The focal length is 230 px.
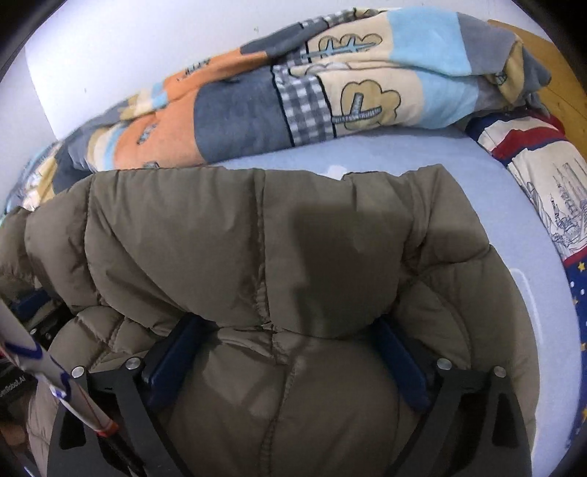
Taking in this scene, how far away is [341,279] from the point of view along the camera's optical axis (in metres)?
0.088

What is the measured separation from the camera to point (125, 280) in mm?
87

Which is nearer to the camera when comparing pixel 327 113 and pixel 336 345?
pixel 336 345

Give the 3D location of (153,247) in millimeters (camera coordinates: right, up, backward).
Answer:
(-57, 2, -82)

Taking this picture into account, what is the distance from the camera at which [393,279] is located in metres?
0.092

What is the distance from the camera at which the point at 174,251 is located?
83 mm

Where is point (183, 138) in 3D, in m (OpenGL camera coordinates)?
(-0.138, 0.150, -0.246)

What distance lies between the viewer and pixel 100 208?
79 mm

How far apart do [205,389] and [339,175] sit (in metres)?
0.233

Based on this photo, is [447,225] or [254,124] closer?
[447,225]

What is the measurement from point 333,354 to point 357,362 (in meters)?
0.011

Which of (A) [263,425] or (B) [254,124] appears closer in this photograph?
(A) [263,425]

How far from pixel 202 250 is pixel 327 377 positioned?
2.80 inches

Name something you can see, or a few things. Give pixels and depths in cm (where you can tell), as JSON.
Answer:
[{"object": "pillow", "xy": [543, 176]}, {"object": "light blue sheet", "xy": [367, 154], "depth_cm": 25.2}]

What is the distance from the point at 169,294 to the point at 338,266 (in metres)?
0.075

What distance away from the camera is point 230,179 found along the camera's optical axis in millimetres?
83

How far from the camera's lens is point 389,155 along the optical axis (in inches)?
9.78

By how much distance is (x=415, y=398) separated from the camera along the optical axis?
0.056 metres
